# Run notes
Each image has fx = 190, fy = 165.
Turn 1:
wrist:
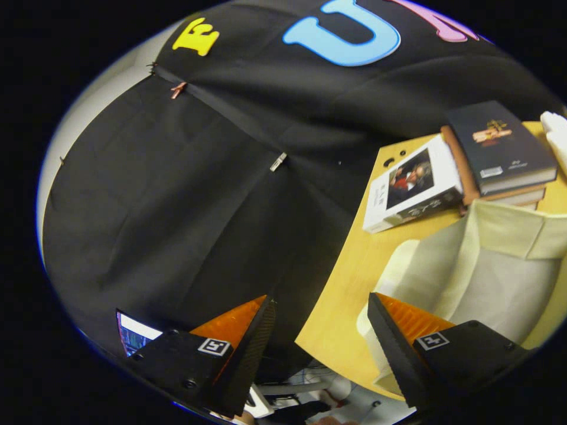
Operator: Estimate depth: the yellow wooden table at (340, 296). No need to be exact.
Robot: Around 460 mm.
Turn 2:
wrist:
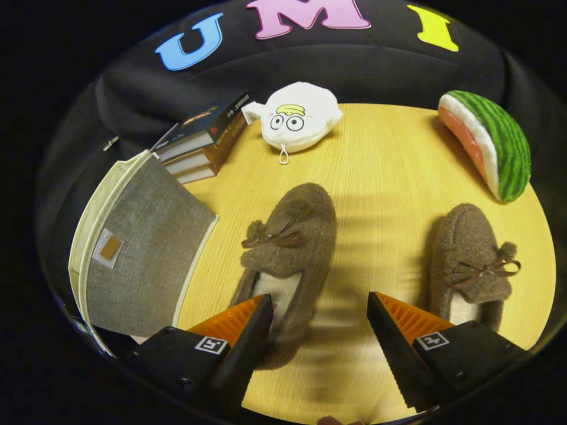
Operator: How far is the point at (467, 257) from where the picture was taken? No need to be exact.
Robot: Around 114 mm.
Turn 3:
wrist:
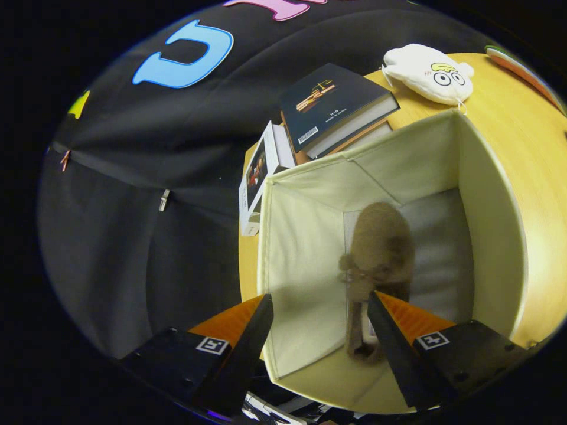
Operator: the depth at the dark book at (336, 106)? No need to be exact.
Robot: Around 241 mm.
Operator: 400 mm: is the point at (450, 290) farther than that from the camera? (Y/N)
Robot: N.
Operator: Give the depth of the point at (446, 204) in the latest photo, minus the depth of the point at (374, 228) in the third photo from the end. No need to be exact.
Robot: -269 mm.
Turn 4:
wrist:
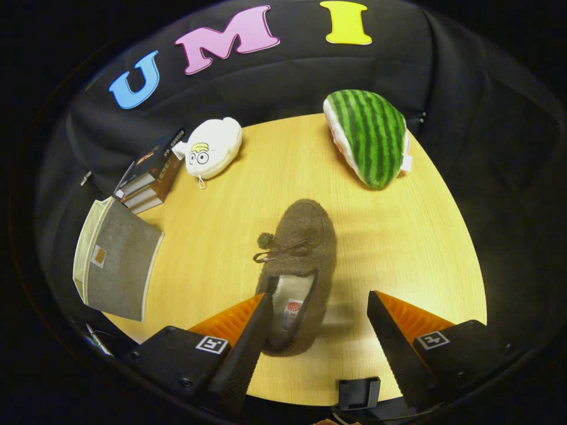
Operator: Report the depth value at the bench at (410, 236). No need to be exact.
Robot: Around 235 mm.
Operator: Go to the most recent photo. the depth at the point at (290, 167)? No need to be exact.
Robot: Around 409 mm.
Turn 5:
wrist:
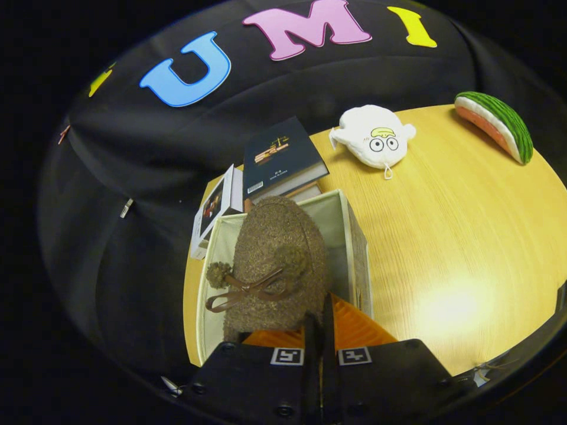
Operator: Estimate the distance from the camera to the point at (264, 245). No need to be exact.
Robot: Around 138 mm.
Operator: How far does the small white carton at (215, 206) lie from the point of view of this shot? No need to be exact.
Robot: Around 483 mm.
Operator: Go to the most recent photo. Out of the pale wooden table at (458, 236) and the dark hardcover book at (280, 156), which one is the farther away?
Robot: The dark hardcover book.
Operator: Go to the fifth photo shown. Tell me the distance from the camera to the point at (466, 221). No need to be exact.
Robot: Around 230 mm.
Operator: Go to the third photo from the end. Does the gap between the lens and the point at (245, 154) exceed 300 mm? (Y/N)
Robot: Y.
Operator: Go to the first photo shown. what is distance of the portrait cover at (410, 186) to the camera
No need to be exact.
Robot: Around 354 mm.
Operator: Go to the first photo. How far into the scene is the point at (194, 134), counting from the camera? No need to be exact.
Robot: Around 804 mm.
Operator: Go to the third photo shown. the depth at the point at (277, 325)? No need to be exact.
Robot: Around 169 mm.
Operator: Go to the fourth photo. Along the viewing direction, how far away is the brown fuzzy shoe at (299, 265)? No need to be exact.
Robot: Around 210 mm.
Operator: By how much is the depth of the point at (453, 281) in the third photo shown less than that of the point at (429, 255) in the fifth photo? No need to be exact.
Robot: 87 mm.
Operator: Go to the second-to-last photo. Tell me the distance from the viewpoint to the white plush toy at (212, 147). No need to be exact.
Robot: Around 420 mm.
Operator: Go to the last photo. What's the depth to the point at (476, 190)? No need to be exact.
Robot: Around 239 mm.
